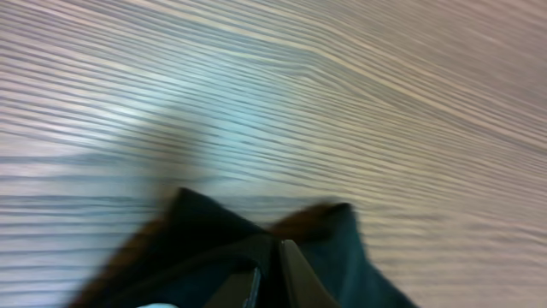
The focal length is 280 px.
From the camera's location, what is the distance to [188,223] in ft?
0.574

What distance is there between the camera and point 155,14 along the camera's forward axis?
17.6 cm

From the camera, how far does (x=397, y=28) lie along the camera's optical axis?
230 mm

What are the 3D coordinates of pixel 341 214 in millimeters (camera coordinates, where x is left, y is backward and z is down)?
(-53, -207, 46)

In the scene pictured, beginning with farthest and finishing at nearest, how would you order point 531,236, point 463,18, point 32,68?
point 531,236
point 463,18
point 32,68

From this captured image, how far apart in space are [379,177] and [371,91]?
0.069 metres

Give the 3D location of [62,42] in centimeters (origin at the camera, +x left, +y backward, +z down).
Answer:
(12.2, -16.1, -6.5)

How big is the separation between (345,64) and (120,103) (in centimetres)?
16.2

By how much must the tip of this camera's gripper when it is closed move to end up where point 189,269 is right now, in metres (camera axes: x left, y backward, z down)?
(0.049, -0.072, 0.035)

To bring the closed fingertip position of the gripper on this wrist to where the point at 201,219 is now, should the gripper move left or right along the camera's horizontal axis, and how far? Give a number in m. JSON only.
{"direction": "left", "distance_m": 0.044}

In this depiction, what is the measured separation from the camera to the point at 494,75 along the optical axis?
0.862ft

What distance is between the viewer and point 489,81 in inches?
10.28

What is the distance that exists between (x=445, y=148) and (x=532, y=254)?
15.5cm

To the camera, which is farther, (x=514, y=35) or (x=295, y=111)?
(x=514, y=35)

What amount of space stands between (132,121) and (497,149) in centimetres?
31.8

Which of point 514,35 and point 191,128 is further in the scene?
point 514,35

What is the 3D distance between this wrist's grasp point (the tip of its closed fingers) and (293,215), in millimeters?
110

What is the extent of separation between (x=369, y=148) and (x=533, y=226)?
8.30 inches

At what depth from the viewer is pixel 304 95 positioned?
0.674 feet

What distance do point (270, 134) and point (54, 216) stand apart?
141mm

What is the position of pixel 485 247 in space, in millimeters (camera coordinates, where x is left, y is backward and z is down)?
(-204, -260, 90)

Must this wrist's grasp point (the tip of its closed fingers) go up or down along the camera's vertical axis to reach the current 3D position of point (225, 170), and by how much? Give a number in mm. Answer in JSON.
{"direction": "up", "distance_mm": 23}

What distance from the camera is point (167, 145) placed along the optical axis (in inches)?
7.01

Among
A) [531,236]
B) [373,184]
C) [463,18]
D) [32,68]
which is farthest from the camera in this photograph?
[531,236]

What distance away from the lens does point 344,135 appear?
216mm

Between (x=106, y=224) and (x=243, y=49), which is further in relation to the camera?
(x=243, y=49)

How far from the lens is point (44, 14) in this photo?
158mm
